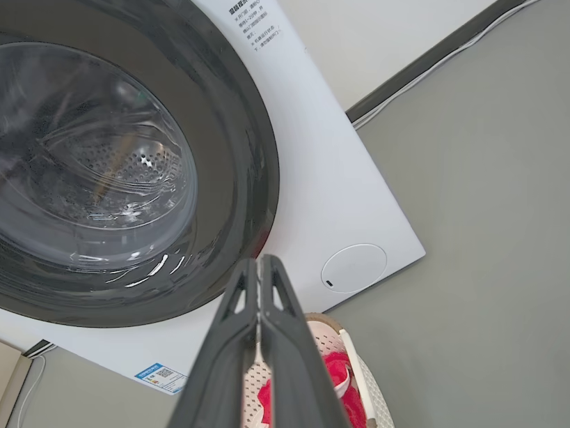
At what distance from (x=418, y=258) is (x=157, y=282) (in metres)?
0.430

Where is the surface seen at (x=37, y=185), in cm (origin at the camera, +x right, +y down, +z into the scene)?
(-35.1, -4.1, 45.8)

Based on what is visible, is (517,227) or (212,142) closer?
(212,142)

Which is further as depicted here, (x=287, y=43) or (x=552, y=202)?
(x=552, y=202)

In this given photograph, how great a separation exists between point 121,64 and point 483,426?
58.4cm

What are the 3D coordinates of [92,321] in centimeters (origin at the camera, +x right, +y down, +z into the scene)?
(-31.6, 17.6, 52.6)

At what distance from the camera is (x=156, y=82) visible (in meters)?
0.357

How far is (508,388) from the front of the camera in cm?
42.6

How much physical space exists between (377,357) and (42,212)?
22.24 inches

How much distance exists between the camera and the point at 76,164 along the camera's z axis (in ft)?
1.482

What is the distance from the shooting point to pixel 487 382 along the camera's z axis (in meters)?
0.444

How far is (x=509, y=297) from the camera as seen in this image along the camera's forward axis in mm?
498

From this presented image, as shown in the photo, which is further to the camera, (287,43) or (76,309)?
(76,309)

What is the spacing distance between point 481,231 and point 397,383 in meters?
0.282

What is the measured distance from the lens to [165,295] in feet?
1.665

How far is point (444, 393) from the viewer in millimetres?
463

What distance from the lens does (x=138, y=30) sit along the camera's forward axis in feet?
1.075

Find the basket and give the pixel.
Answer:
(384, 424)
